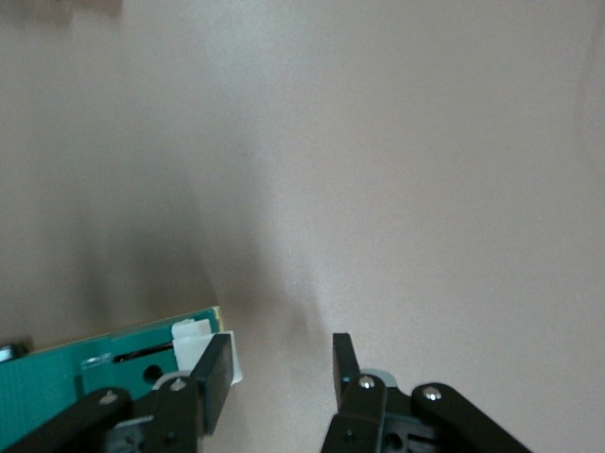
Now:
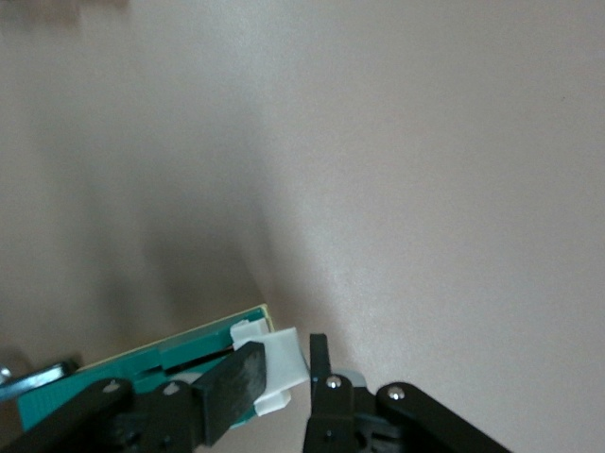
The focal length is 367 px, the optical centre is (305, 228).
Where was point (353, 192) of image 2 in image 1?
[311, 210]
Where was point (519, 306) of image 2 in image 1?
[452, 329]
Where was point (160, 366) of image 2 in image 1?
[110, 354]
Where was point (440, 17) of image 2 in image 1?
[407, 61]
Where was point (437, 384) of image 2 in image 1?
hidden
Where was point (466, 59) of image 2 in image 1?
[426, 102]
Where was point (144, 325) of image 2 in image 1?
[98, 316]
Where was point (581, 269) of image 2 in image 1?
[511, 301]
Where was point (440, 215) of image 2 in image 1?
[389, 240]
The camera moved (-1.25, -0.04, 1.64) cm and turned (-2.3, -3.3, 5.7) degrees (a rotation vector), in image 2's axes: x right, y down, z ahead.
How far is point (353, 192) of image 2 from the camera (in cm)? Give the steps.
In image 1: (311, 210)
Lens distortion: small
With the camera's turn undone = (311, 210) rotated by (2.3, 3.3, -5.7) degrees = (330, 194)
Shift in x = 330 − 353 = -23 px
Pixels from centre = 330 − 305 = 25 px
Depth = (focal length × move right − pixels from centre × move ahead) ÷ shift = (367 × (-1.25) − 25 × 1.64) ÷ (-23) = (-458.75 − 41) ÷ (-23) = -499.75 ÷ (-23) = 21.7 cm
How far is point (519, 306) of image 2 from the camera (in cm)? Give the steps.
In image 1: (452, 329)
Lens distortion: small
With the camera's turn undone = (452, 329) rotated by (2.3, 3.3, -5.7) degrees = (484, 299)
Shift in x = 484 − 519 = -35 px
Pixels from centre = 484 − 305 = 179 px
Depth = (focal length × move right − pixels from centre × move ahead) ÷ shift = (367 × (-1.25) − 179 × 1.64) ÷ (-35) = (-458.75 − 293.56) ÷ (-35) = -752.31 ÷ (-35) = 21.5 cm
